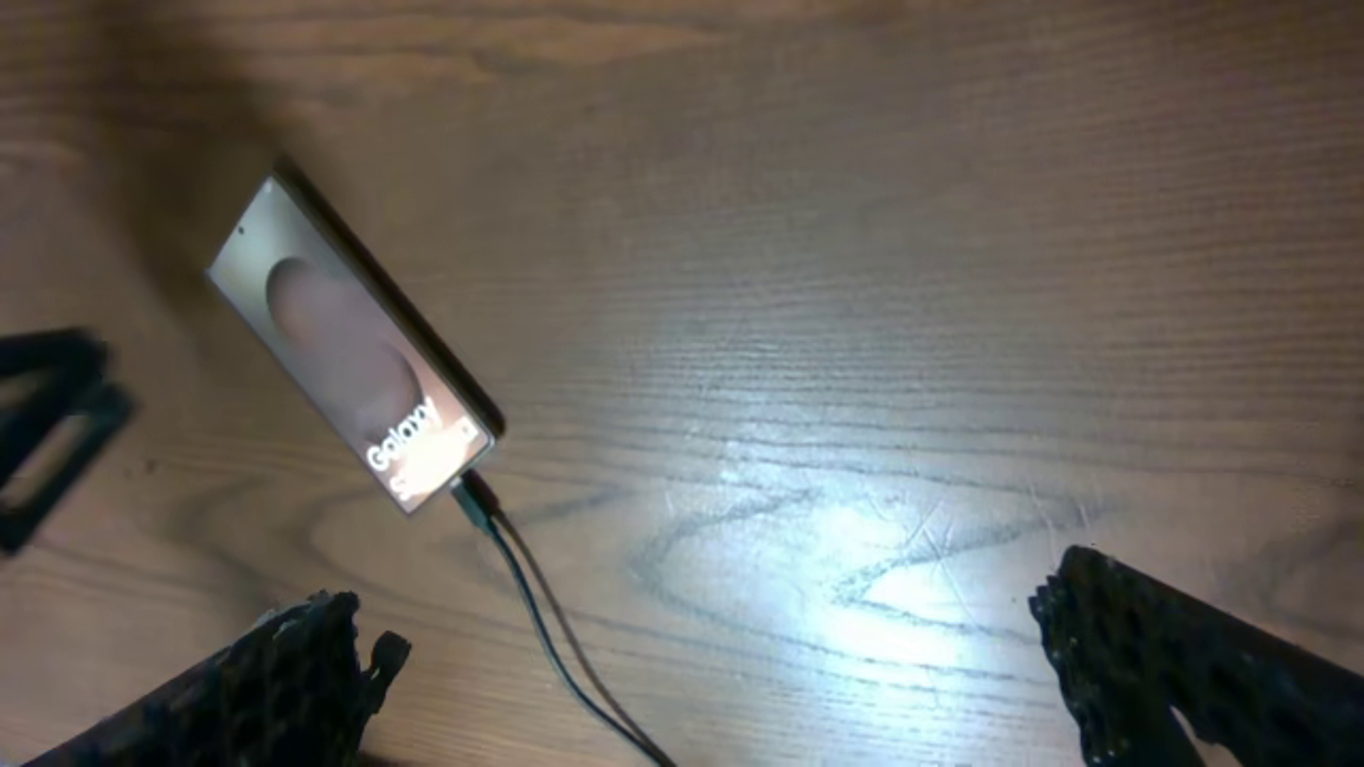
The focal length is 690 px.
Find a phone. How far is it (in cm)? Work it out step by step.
Location: (295, 273)
Opposite edges: (245, 213), (460, 472)
Size in the image = sqrt((460 - 245)^2 + (472 - 213)^2) = 337 px
Physical size: about 15.8 cm
Distance = focal length * physical size / size in the image = 690 * 15.8 / 337 = 32.4 cm
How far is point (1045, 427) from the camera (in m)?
0.25
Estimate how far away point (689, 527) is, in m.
0.31
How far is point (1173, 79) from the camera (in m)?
0.21
